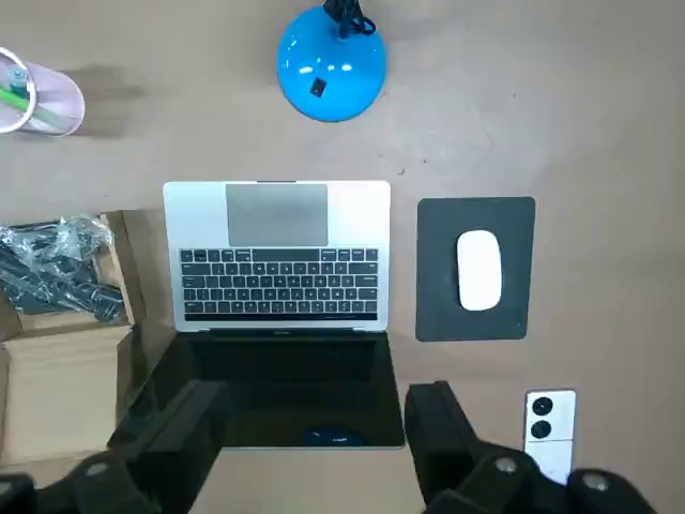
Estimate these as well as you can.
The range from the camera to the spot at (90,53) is 52.3 centimetres.
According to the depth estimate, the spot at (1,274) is 54.2 centimetres from the camera.
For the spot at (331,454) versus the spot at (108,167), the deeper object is the spot at (331,454).
